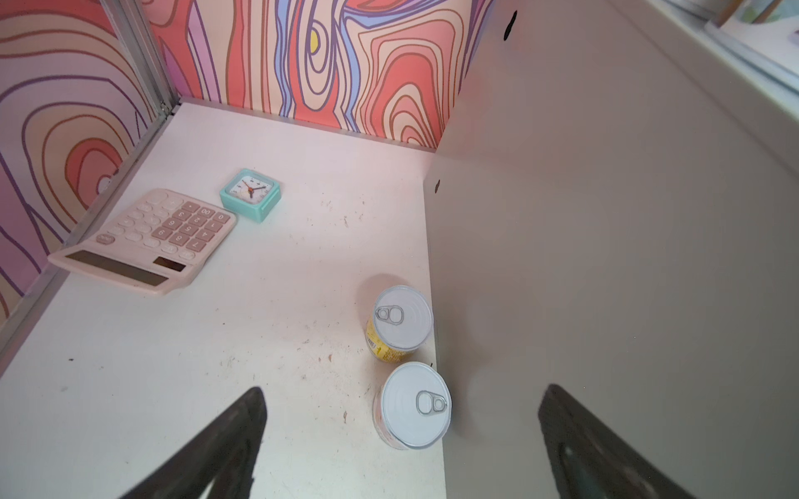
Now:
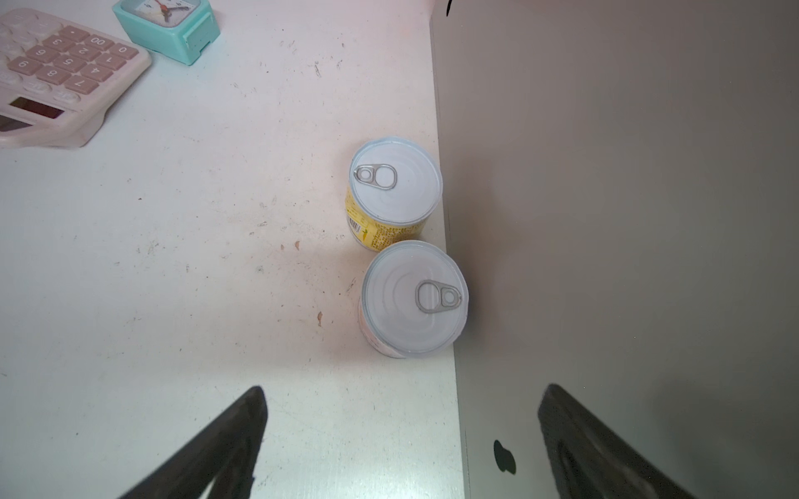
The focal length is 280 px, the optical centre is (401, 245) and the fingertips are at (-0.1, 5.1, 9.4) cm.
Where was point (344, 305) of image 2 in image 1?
[363, 405]
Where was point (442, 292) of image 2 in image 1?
[434, 400]
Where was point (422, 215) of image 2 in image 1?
[419, 342]
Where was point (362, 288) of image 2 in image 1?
[379, 395]
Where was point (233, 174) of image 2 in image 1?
[287, 303]
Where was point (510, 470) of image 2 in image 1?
out of view
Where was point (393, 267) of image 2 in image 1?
[400, 381]
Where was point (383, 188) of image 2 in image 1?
[395, 323]
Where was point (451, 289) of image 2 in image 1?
[440, 397]
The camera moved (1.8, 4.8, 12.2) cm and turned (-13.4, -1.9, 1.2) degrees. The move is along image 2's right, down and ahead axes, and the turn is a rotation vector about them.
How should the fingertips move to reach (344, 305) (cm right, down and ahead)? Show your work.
Same point in image 1: (363, 405)
Lens distortion: small
Without the rotation = (363, 405) rotated by (13.4, 1.9, -1.2) degrees = (378, 327)
Shift in x = 378 - 344 = 34 px
Pixels from centre = 378 - 401 = -23 px
Depth = (focal length * move right - pixels from centre * move ahead) / shift = (280 * 1.8 - (-23) * 12.2) / 34 = (504 - (-280.6)) / 34 = 784.6 / 34 = 23.1 cm
Right of the camera ≈ -4.7 cm
Down from the camera ≈ 4.6 cm
From the fingertips = (right, down, depth) - fingertips = (-4.7, 4.6, 23.1) - (-0.1, 5.1, 9.4) = (-4.6, -0.5, 13.7) cm
Between the fingers? no
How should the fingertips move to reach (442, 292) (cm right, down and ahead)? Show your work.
Same point in image 1: (434, 400)
Lens distortion: small, but non-square pixels can throw off triangulation
Estimated depth ≈ 19.5 cm
Right of the camera ≈ 2.8 cm
Down from the camera ≈ 3.1 cm
From the fingertips = (right, down, depth) - fingertips = (2.8, 3.1, 19.5) - (-0.1, 5.1, 9.4) = (2.9, -2.0, 10.1) cm
Between the fingers? no
